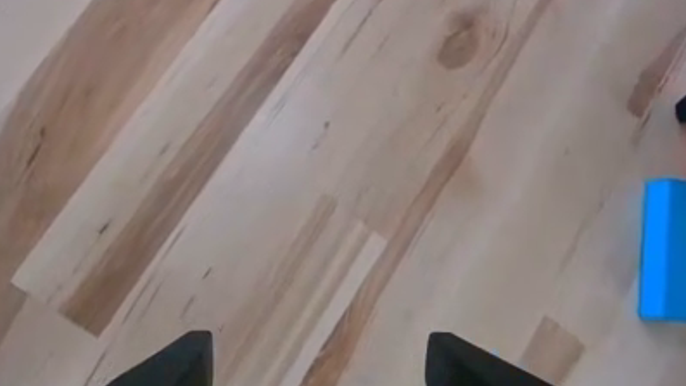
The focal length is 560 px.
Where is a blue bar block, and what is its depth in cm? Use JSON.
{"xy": [673, 196], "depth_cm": 29.8}
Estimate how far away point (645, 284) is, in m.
0.301
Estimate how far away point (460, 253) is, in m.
0.285
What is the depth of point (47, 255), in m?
0.242
